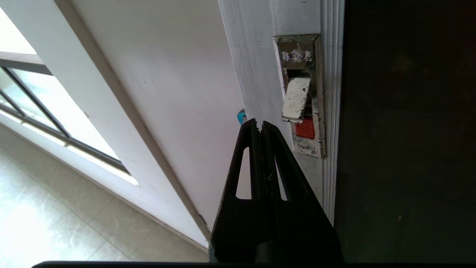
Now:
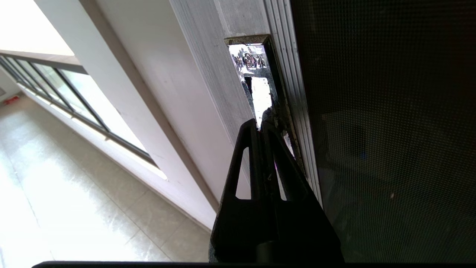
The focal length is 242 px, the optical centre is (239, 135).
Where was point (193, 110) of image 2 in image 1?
[174, 111]
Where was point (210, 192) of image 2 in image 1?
[187, 197]
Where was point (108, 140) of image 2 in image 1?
[67, 146]
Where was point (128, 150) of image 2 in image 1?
[92, 157]
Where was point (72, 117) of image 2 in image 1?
[22, 121]
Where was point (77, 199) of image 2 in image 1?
[30, 213]
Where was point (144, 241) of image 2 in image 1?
[112, 252]
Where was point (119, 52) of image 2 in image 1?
[94, 51]
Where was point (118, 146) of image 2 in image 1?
[79, 152]
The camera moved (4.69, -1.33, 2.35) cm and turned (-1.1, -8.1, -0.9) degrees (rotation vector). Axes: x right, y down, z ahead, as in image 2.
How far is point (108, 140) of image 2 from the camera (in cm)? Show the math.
Same point in image 1: (67, 146)
Lens distortion: small
Corrected for the turn = (67, 146) rotated by (1.1, 8.1, 0.9) degrees = (114, 138)
Shift in x = 114 − 108 = 6 px, too small to triangulate
Depth by eye ≈ 214.0 cm
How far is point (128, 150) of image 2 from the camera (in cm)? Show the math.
Same point in image 1: (92, 157)
Lens distortion: small
Corrected for the turn = (92, 157) rotated by (1.1, 8.1, 0.9) degrees = (135, 149)
Shift in x = 135 − 128 = 7 px, too small to triangulate
Depth by eye ≈ 188.6 cm
